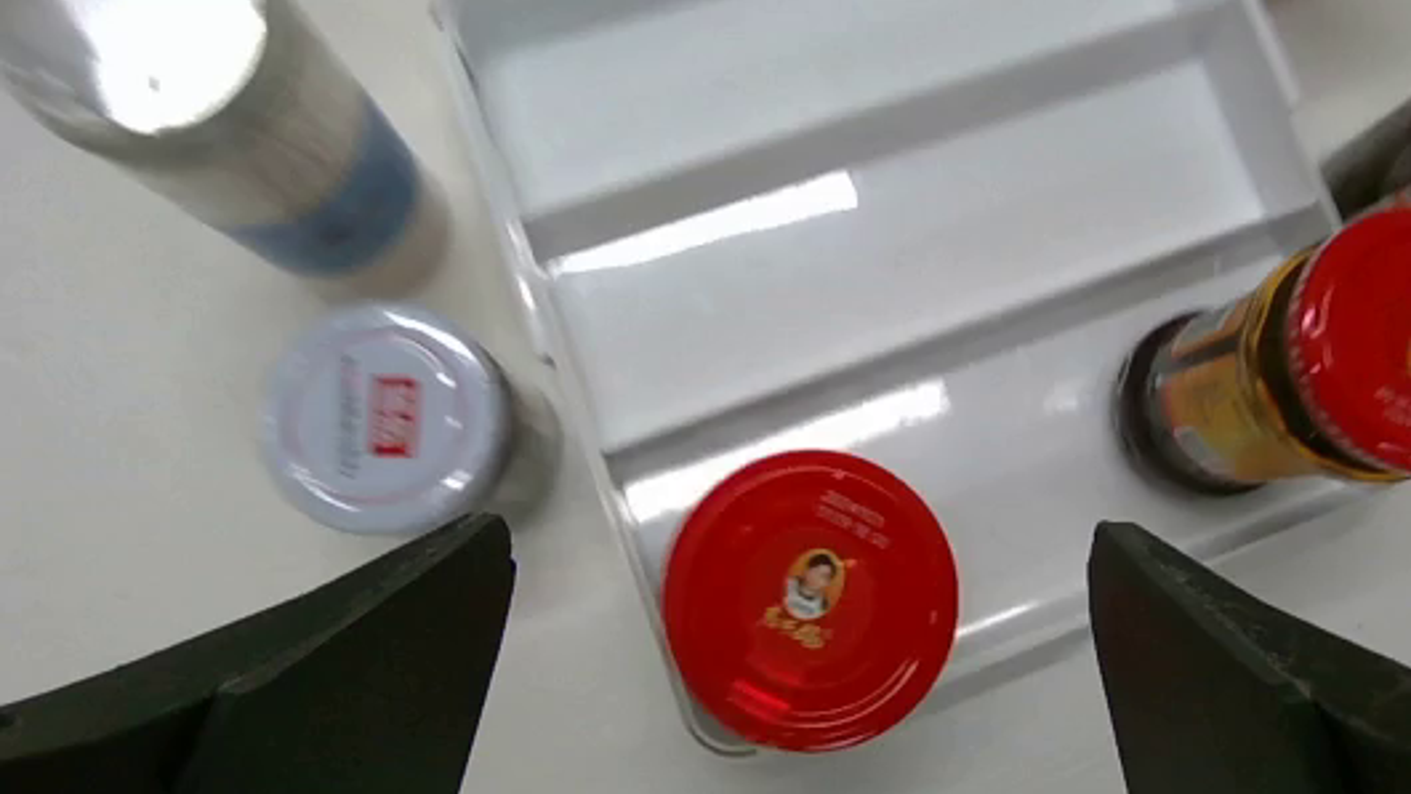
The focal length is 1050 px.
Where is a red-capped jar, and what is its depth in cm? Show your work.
Pixel: (1388, 361)
Endpoints: (1316, 247), (1349, 479)
Span in pixels = √((1349 − 1316)² + (479 − 247)²) = 234 px
Actual span ≈ 5.9 cm
Distance from the camera = focal length × actual span / span in pixels = 1050 × 5.9 / 234 = 26.5 cm
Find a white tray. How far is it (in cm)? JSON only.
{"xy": [855, 155], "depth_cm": 38.3}
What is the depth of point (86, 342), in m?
0.36
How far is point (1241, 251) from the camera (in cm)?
39.3
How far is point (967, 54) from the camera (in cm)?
39.2
